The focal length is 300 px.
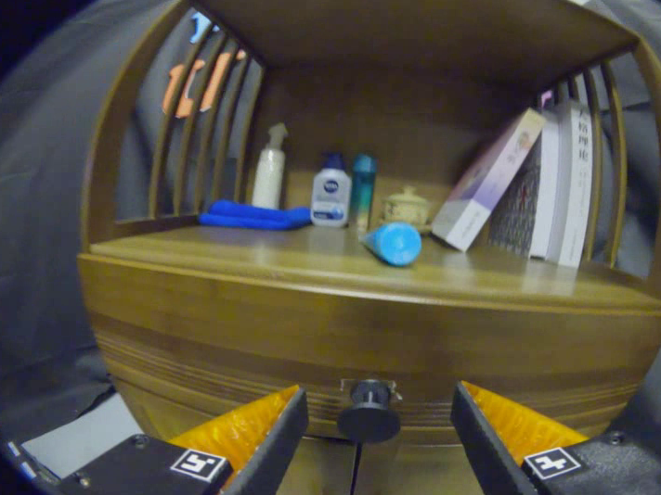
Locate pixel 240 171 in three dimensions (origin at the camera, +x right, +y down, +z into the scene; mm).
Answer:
(-167, -159, 515)

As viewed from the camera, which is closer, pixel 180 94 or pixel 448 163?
pixel 180 94

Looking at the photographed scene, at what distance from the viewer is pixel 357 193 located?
489mm

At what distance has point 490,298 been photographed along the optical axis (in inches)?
6.32

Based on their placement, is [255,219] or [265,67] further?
[265,67]

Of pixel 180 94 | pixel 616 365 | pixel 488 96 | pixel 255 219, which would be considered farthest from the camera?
pixel 488 96

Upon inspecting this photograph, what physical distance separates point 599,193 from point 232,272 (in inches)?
16.33

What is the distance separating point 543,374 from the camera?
0.506 feet

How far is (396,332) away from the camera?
0.166m

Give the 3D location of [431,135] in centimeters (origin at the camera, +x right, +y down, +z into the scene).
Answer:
(16.8, -23.2, 47.4)

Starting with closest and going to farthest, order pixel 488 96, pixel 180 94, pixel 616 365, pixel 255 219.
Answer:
pixel 616 365 < pixel 180 94 < pixel 255 219 < pixel 488 96

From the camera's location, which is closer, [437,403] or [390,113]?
[437,403]

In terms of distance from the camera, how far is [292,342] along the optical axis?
177 mm

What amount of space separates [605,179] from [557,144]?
8.9 centimetres

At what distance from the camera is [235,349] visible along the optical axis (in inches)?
7.29

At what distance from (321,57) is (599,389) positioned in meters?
0.672

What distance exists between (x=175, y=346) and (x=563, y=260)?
427 mm

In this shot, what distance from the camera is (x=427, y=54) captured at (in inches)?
14.98

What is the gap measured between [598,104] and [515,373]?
0.415 m

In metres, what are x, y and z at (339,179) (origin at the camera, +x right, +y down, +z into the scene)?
(0.011, -0.126, 0.469)

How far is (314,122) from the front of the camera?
0.501 meters

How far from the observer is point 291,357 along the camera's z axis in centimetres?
17.9

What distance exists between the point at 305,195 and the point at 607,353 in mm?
508
